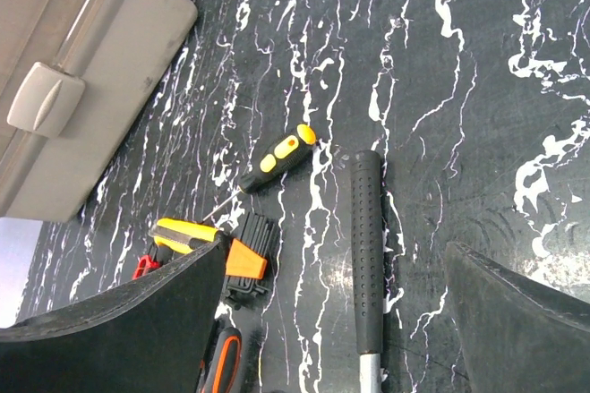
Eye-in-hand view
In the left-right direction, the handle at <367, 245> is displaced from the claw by 2.1 cm to the right.
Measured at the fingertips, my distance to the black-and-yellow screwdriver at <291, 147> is 16.2 cm.
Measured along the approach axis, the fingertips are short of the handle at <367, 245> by 5.1 cm.
